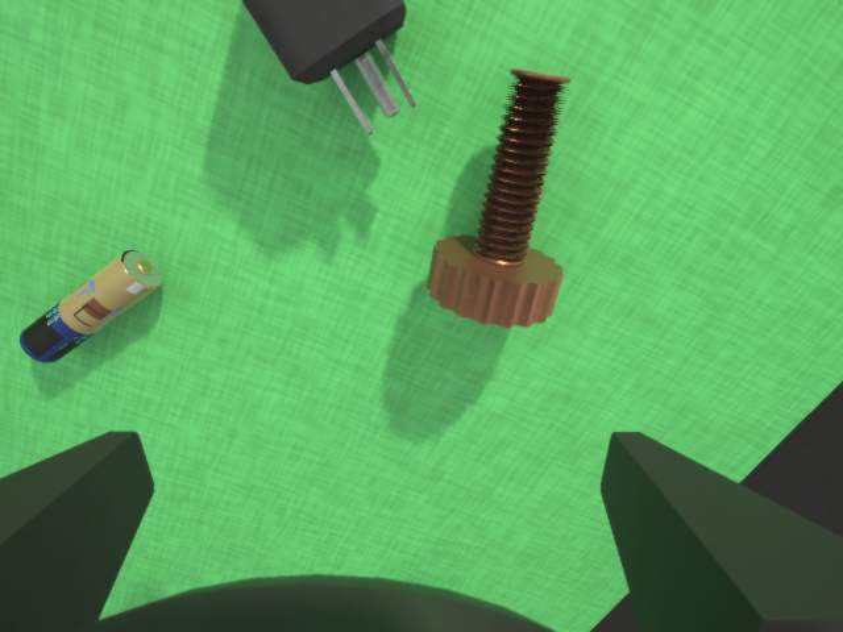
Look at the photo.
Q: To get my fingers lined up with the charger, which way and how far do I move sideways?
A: left 0.9 cm
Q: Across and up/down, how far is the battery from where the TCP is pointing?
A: left 9.4 cm, up 1.1 cm
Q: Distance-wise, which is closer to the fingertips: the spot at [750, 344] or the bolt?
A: the bolt
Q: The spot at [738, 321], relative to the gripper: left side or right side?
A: right
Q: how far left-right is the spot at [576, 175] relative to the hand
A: right 5.8 cm
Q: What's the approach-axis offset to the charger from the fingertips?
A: 3.8 cm
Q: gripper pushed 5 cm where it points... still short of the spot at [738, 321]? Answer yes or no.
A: yes
